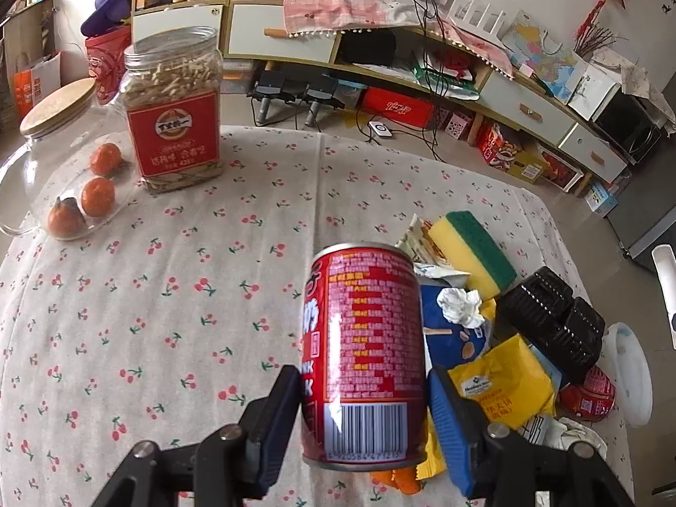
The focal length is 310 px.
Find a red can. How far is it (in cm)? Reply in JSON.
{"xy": [362, 351], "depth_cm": 10.3}
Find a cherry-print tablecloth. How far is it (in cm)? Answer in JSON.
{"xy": [128, 333], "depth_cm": 17.4}
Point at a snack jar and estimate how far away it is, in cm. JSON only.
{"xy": [175, 108], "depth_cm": 17.5}
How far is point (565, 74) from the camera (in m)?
0.849
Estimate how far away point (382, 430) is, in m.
0.094
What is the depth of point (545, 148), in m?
1.112
